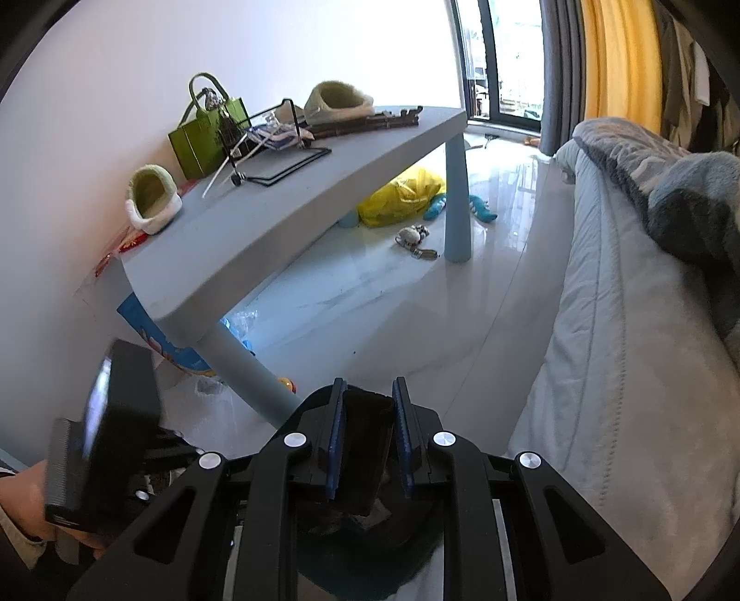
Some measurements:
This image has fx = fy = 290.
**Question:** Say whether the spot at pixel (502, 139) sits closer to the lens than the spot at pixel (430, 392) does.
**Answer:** no

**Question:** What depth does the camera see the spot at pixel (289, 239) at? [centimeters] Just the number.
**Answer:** 29.1

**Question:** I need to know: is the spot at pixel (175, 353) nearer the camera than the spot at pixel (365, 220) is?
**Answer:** yes

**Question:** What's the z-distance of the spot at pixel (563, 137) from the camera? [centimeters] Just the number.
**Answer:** 109.6

